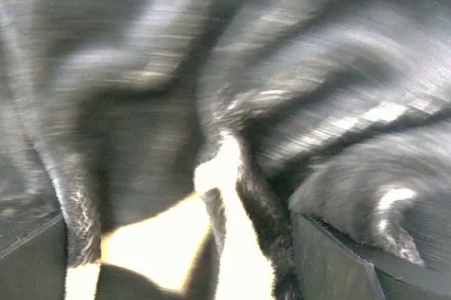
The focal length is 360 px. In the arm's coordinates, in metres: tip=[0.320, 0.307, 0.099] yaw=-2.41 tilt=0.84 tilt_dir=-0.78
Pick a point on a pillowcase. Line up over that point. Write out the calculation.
Pillowcase: at (174, 89)
Where the gripper would land: (185, 215)
Offset right in the picture ≈ -0.002 m
Offset up in the picture ≈ 0.049 m
Picture right, in the arm's axes = (cos(yaw), sin(yaw)) = (cos(-2.41), sin(-2.41)) = (-0.744, -0.668)
Picture up, in the arm's axes = (-sin(yaw), cos(yaw)) = (0.668, -0.744)
Move = offset right × picture right + offset up × picture up = -0.002 × (-0.744, -0.668) + 0.049 × (0.668, -0.744) = (0.034, -0.035) m
Target = tip + move = (0.320, 0.307) + (0.034, -0.035) = (0.354, 0.272) m
Distance to move = √(0.034² + (-0.035)²) = 0.049 m
Lined up already (within 0.02 m)? 0.049 ≥ 0.02, so no
